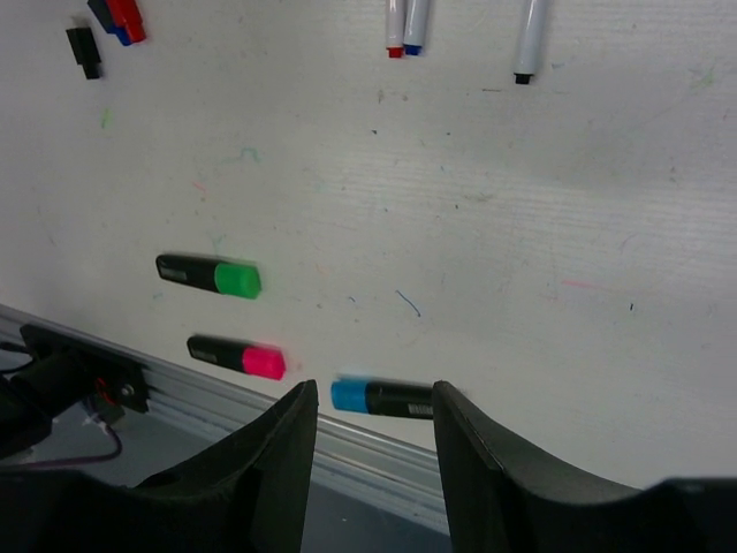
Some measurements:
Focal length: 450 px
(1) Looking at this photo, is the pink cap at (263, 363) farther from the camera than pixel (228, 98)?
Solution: Yes
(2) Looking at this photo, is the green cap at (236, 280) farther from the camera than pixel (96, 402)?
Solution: No
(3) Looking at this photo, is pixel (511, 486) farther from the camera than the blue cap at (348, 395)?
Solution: No
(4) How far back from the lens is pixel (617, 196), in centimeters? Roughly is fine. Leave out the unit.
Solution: 23
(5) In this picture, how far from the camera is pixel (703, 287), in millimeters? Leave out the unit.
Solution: 235
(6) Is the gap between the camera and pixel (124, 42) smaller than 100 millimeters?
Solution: No
